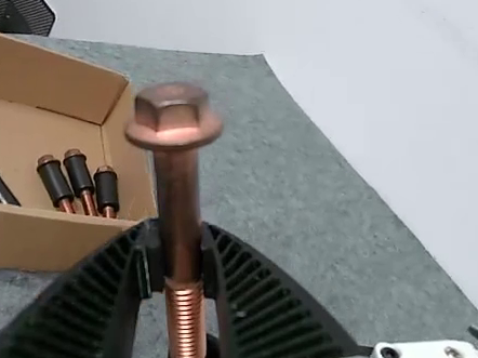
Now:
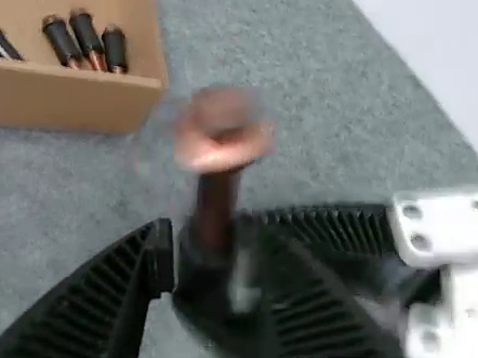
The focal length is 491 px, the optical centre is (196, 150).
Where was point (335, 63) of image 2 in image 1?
[318, 202]
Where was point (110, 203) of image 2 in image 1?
hidden
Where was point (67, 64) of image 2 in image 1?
[58, 203]
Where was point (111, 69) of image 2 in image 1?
[102, 209]
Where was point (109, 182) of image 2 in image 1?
hidden
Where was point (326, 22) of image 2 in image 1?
[307, 163]
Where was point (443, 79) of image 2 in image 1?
[423, 220]
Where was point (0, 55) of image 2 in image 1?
out of view
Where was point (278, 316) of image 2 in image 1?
on the gripper
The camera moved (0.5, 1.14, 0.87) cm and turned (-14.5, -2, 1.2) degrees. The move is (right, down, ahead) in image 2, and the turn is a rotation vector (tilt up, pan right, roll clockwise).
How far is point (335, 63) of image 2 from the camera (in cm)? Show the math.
Match in image 1: (318, 202)
Lens distortion: small
Corrected for the turn = (318, 202) rotated by (14.5, 2, -1.2) degrees = (337, 74)
Disparity in y = 74 - 63 = 11 px
Pixels from centre = 74 - 150 = -76 px
Depth = (focal length · move down - pixels from centre · move ahead) / disparity = (491 · 1.14 - (-76) · 0.87) / 11 = (559.74 - (-66.12)) / 11 = 625.86 / 11 = 56.9 cm
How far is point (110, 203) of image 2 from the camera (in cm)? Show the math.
Match in image 1: hidden, so can't triangulate
Estimated depth ≈ 34.9 cm
